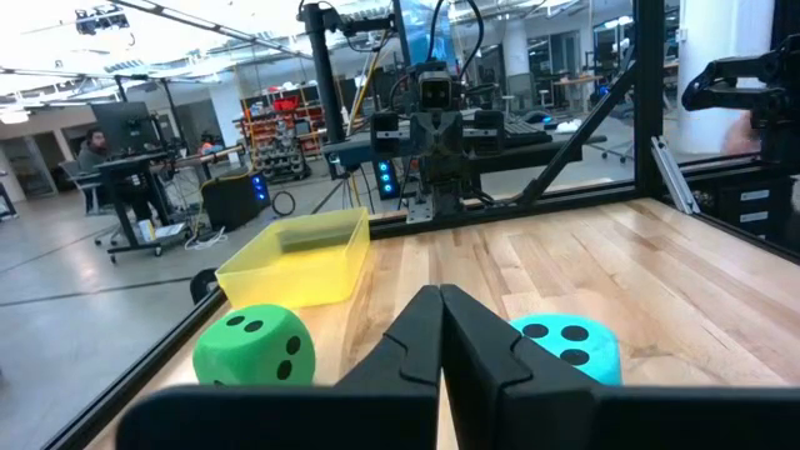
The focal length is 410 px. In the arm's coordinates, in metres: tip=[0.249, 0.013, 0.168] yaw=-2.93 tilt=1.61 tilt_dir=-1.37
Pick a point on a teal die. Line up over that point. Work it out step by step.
Teal die: at (573, 336)
Spot straight below the gripper: below the picture
Offset right in the picture ≈ 0.080 m
Offset up in the picture ≈ 0.131 m
Picture right, in the arm's axes = (cos(yaw), sin(yaw)) = (cos(-2.93), sin(-2.93)) = (-0.978, -0.210)
Picture up, in the arm's axes = (-sin(yaw), cos(yaw)) = (0.210, -0.978)
Move = offset right × picture right + offset up × picture up = 0.080 × (-0.978, -0.210) + 0.131 × (0.210, -0.978) = (-0.051, -0.145) m
Goal = tip + move = (0.249, 0.013) + (-0.051, -0.145) = (0.198, -0.132) m
Length of the move = √((-0.051)² + (-0.145)²) = 0.154 m
Lined up before the move (within 0.02 m)? 0.154 ≥ 0.02, so no
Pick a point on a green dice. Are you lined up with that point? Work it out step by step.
Green dice: at (254, 350)
Spot straight below the gripper: below the picture
Offset right in the picture ≈ -0.157 m
Offset up in the picture ≈ 0.186 m
Picture right, in the arm's axes = (cos(yaw), sin(yaw)) = (cos(-2.93), sin(-2.93)) = (-0.978, -0.210)
Picture up, in the arm's axes = (-sin(yaw), cos(yaw)) = (0.210, -0.978)
Move = offset right × picture right + offset up × picture up = -0.157 × (-0.978, -0.210) + 0.186 × (0.210, -0.978) = (0.193, -0.149) m
Goal = tip + move = (0.249, 0.013) + (0.193, -0.149) = (0.442, -0.136) m
Length of the move = √(0.193² + (-0.149)²) = 0.244 m
Lined up (within 0.02 m)? 0.244 ≥ 0.02, so no
